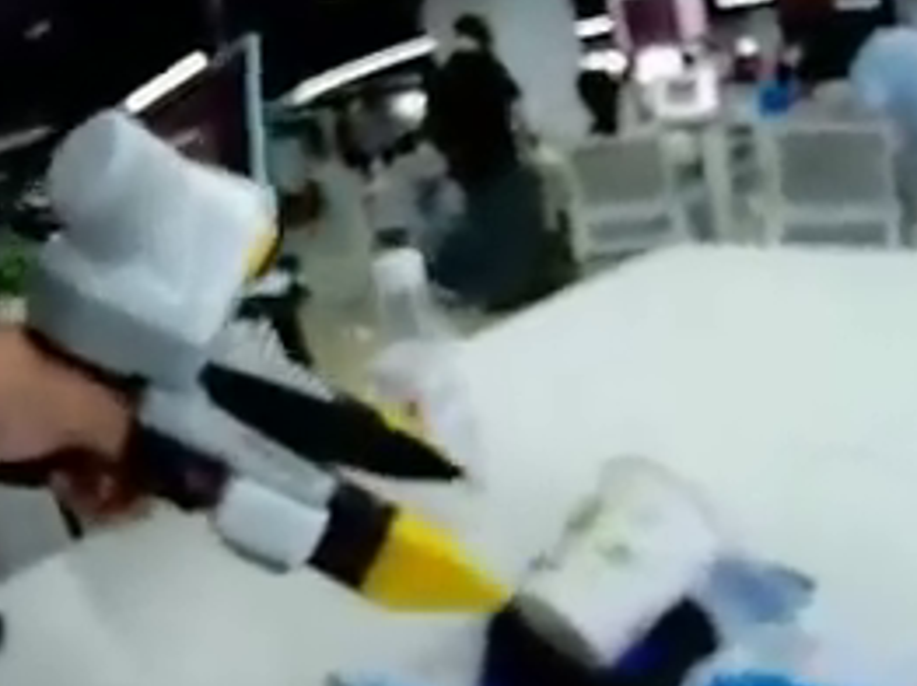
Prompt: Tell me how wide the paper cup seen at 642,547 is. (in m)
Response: 0.058

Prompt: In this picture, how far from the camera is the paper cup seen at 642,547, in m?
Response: 0.298

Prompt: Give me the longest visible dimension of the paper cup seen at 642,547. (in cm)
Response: 8.8

